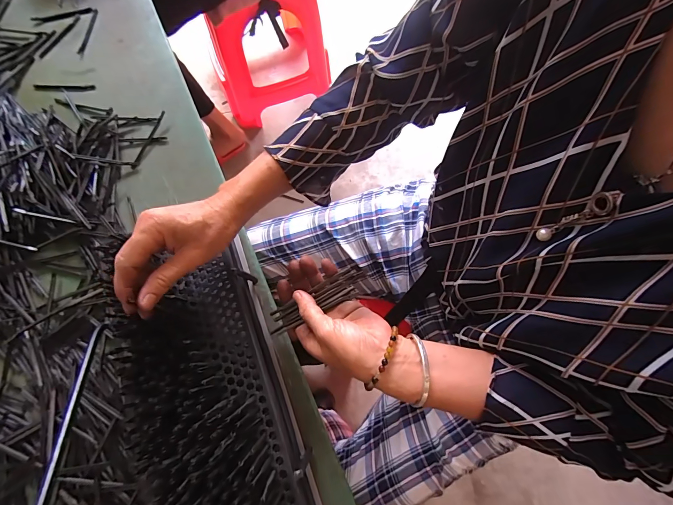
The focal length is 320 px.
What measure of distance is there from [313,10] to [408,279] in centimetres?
90.8

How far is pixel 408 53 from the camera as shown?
0.285 metres

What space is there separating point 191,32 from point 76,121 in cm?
82.0

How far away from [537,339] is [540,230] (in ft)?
0.286

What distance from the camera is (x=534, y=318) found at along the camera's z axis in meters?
0.259

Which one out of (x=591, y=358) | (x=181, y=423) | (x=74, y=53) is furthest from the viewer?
(x=74, y=53)

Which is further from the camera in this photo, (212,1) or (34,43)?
(212,1)

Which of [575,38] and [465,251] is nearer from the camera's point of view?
[575,38]

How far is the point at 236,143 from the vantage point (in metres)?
1.176

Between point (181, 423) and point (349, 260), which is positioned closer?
point (181, 423)

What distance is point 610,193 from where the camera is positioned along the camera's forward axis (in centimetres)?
20.2

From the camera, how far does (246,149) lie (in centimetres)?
121.4

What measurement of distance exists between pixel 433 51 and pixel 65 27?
0.697 metres

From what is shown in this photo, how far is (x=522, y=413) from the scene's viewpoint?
0.274m

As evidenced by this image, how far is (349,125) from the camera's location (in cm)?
33.4

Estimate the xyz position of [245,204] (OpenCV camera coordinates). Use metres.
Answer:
(-0.088, -0.047, 0.314)

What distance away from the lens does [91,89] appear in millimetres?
547

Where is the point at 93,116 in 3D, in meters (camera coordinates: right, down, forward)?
(-0.397, -0.221, 0.527)

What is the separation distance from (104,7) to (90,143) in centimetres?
30.7

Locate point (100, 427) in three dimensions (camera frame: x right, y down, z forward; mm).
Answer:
(-290, 215, 396)

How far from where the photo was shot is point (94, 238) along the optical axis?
0.459 meters

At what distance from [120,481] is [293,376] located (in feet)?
0.768

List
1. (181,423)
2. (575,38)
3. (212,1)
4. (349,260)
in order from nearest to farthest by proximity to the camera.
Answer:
1. (575,38)
2. (181,423)
3. (349,260)
4. (212,1)
